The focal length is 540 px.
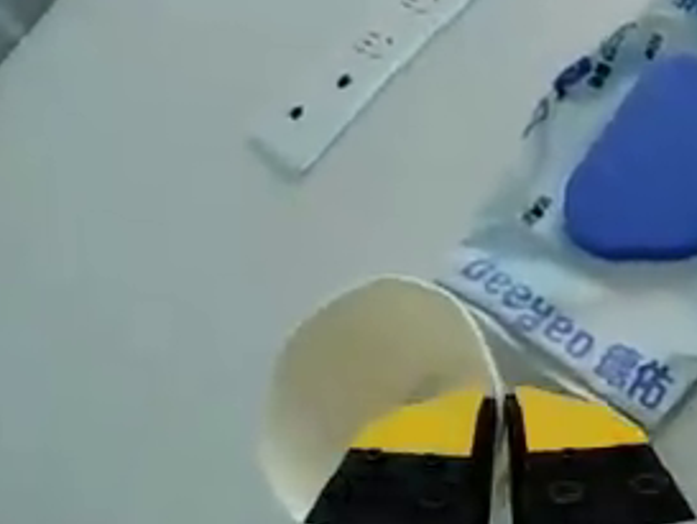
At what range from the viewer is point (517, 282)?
0.193 meters

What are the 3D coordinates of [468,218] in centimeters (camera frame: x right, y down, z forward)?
(5.2, -1.9, 23.1)

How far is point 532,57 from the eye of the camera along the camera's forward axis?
250mm

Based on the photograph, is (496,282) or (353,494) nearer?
(353,494)

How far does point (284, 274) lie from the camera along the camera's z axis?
0.864 ft

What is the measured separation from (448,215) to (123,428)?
0.211 metres

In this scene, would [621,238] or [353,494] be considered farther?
[621,238]

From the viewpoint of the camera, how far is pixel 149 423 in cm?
26.7

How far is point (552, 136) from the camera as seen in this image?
218mm

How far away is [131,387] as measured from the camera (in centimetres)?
28.1

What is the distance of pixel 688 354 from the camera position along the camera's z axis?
157 millimetres

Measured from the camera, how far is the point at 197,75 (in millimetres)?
367

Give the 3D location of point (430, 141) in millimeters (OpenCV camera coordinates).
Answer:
(39, -58, 256)

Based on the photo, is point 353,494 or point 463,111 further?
point 463,111

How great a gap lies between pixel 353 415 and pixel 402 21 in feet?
0.786

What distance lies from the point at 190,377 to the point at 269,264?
72 mm

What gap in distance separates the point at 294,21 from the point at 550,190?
229 millimetres

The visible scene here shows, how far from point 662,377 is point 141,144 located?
0.348 metres

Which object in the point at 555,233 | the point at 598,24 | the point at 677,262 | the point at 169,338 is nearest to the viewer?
the point at 677,262

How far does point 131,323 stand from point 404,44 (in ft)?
0.747

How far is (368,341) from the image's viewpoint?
0.148 m

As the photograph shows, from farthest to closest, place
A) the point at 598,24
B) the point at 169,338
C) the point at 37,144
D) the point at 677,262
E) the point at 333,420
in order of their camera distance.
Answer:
the point at 37,144
the point at 169,338
the point at 598,24
the point at 677,262
the point at 333,420

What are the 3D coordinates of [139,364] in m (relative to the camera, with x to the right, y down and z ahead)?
(-0.119, 0.060, 0.284)
